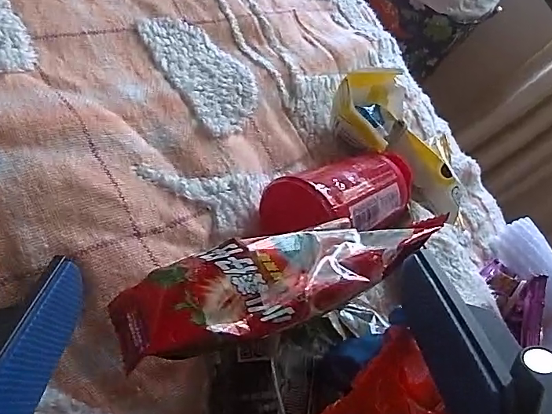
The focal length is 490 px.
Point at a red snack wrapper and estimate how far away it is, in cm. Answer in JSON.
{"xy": [246, 288], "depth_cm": 10.9}
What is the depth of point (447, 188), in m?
0.238
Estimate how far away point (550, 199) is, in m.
1.220
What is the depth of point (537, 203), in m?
1.244
